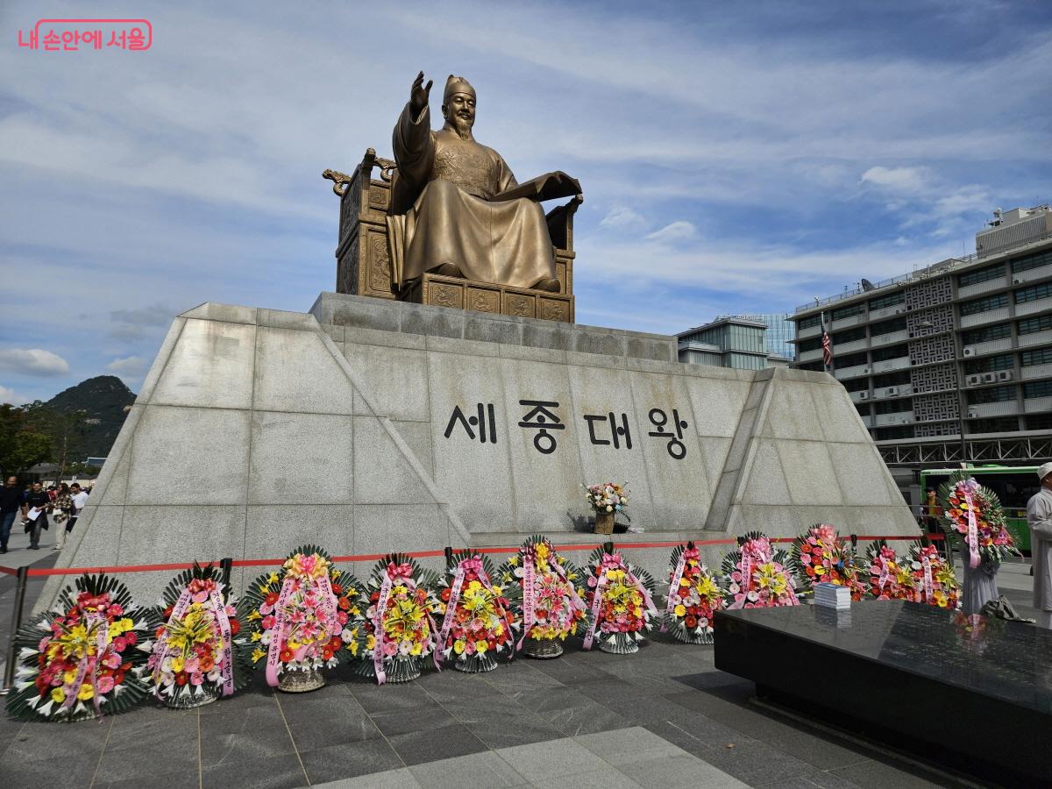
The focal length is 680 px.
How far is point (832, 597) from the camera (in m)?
5.34
